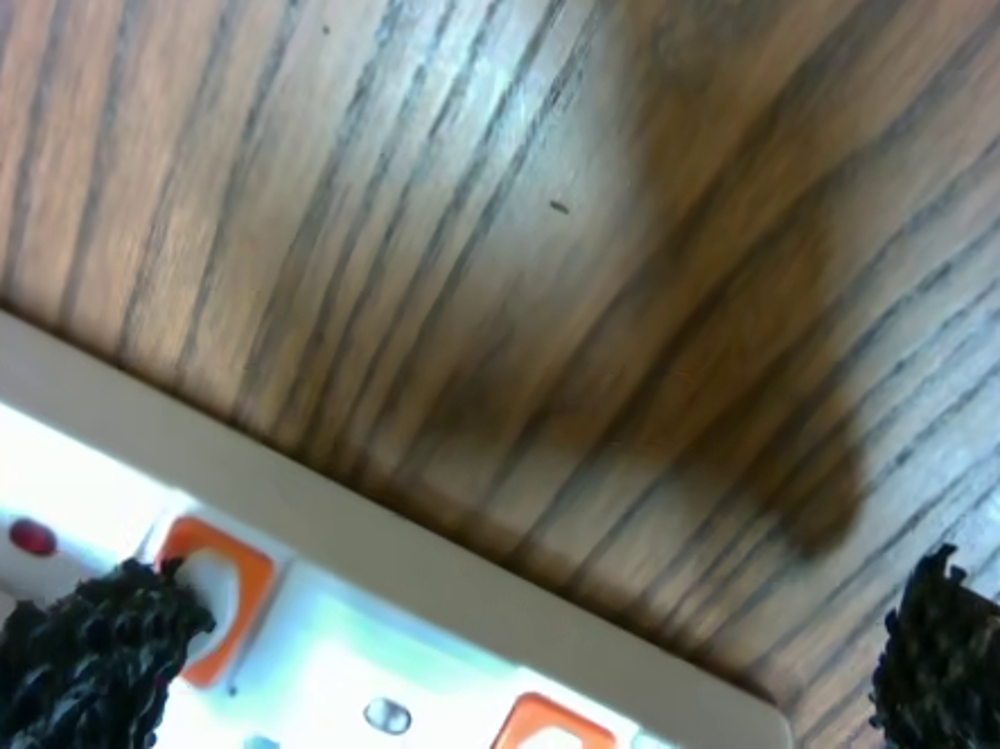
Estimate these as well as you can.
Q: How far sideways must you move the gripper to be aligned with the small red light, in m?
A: 0.070 to the left
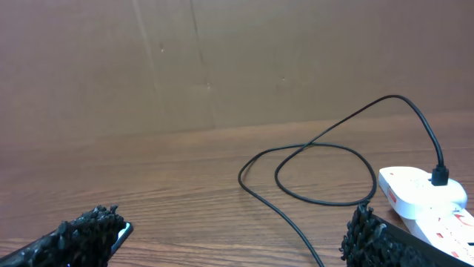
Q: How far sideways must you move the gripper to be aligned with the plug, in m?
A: 0.224 to the right
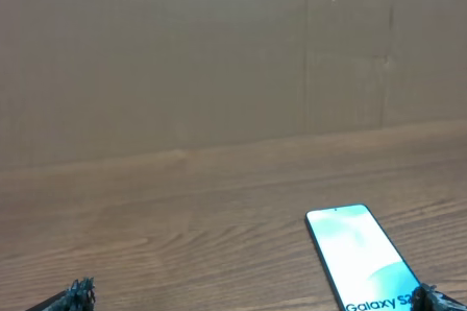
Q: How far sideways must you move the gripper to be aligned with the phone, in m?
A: 0.107 to the right
